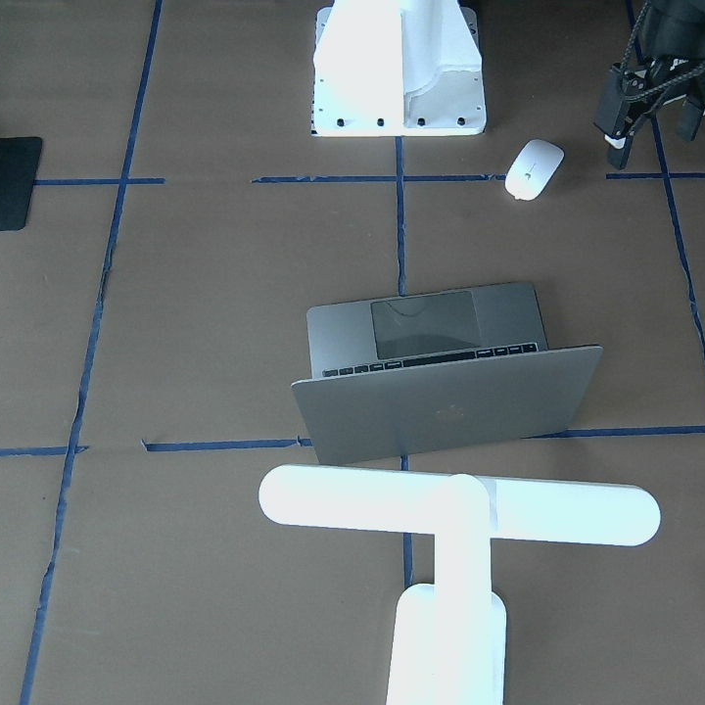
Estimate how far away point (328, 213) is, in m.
0.966
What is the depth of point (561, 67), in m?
1.108
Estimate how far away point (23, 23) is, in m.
1.084
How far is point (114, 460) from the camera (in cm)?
80.9
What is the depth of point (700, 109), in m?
0.656
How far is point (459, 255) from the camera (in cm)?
95.0
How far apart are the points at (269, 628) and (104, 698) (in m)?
0.177
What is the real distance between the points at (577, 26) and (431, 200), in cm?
43.7
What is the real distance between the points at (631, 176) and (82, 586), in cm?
90.1
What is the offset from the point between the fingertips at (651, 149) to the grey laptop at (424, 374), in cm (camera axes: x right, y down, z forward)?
-22.6, 22.4, -1.9
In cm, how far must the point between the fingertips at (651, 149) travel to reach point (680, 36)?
13.6
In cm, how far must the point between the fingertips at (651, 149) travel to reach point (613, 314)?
29.2
